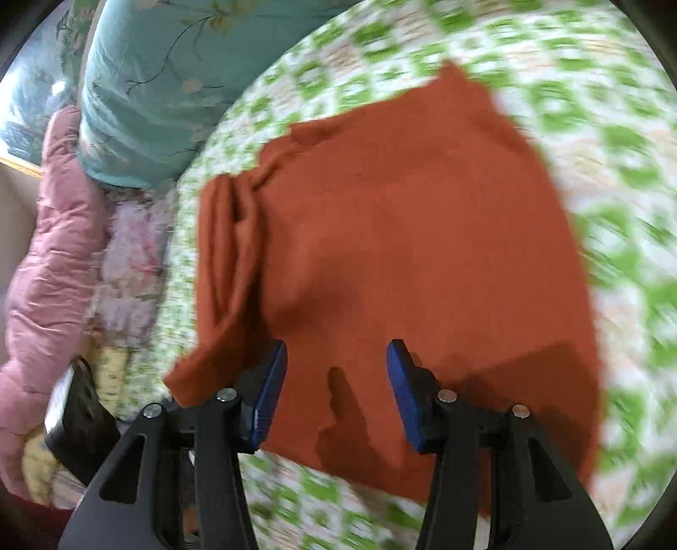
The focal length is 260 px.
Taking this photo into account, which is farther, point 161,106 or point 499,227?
point 161,106

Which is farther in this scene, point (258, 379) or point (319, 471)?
point (319, 471)

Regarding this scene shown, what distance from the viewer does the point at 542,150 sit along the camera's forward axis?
0.344 feet

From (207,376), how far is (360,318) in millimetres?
120

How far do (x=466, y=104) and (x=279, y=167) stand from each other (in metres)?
0.174

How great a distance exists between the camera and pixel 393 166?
16.7cm

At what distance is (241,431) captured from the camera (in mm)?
65

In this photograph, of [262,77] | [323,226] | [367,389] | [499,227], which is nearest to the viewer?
[499,227]

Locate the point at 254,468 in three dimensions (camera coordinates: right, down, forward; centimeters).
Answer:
(-8.3, 19.2, 20.7)

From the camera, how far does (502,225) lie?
4.47 inches

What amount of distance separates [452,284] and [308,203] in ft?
0.435

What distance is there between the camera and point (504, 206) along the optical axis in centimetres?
11.4

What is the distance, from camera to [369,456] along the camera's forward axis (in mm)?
142

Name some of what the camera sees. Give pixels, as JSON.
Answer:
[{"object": "pink padded jacket", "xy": [55, 253]}]

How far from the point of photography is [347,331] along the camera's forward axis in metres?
0.168

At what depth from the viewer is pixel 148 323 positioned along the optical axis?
51.2 centimetres

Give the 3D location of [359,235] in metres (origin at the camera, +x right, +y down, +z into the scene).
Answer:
(0.016, -0.030, 0.170)

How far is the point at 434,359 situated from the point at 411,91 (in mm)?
186
